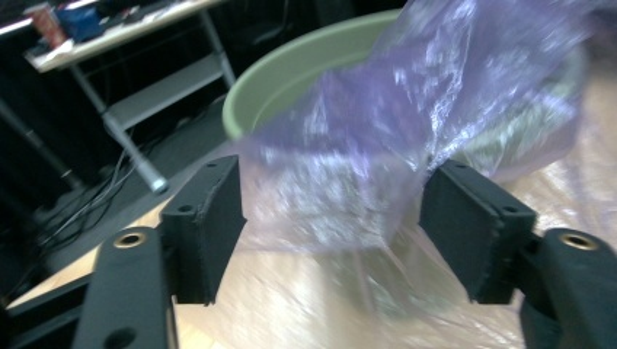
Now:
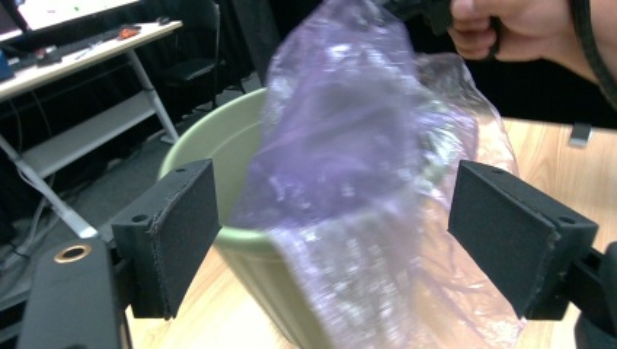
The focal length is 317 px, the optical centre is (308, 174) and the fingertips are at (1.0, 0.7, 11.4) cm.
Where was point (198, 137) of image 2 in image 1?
[256, 83]
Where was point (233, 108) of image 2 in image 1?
[294, 52]
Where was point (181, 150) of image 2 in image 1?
[238, 96]
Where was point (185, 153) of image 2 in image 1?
[243, 100]
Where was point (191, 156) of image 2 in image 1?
[249, 103]
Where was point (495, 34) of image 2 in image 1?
out of view
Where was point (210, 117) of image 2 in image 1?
[268, 61]
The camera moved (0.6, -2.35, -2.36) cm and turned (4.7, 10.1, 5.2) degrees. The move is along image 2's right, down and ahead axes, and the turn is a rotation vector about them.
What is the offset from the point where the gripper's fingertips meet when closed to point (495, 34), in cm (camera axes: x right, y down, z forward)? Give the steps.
In image 1: out of view, so can't triangulate
Depth by eye ≈ 27.9 cm
Right of the camera ≈ 16.7 cm
Down from the camera ≈ -12.5 cm
Offset = (right, down, depth) - fingertips = (16.7, -12.5, 27.9) - (1.0, 0.7, 11.4) = (15.7, -13.2, 16.5) cm
If I closed now, would that point be between the fingertips? no
